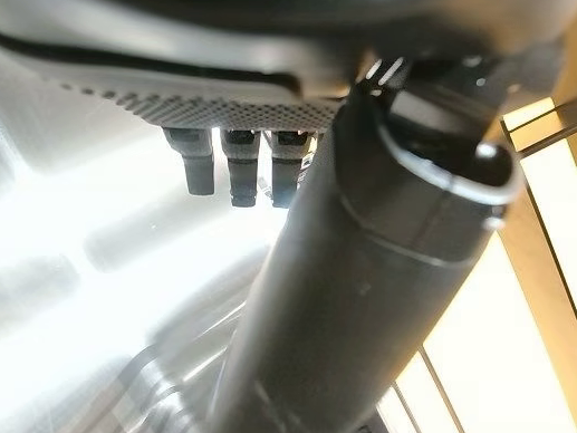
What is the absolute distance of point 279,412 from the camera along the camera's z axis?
65 mm

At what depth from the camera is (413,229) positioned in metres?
0.049

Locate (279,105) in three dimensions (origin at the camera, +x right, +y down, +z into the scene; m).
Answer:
(-0.002, -0.022, 0.068)

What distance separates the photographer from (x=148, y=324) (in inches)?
14.24

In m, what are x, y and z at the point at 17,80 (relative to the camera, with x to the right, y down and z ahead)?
(-0.271, -0.135, 0.336)

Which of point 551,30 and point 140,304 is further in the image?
point 140,304

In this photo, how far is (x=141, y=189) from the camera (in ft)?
1.125

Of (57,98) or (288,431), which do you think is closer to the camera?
(288,431)

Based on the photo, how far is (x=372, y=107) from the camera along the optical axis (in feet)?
0.169

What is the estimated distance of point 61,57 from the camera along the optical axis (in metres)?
0.052

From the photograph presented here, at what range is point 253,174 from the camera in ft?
0.488

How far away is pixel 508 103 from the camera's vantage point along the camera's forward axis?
5.3 cm

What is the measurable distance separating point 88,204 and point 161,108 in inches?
13.03

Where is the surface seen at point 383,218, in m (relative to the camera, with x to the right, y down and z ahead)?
(0.014, 0.000, 0.049)

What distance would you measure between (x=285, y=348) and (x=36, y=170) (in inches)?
15.61

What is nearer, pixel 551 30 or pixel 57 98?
pixel 551 30

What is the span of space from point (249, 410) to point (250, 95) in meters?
0.063

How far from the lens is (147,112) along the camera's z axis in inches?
2.97

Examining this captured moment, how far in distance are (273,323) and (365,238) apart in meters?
0.025

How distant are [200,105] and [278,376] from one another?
0.185 ft

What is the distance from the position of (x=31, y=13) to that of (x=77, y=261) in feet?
1.228
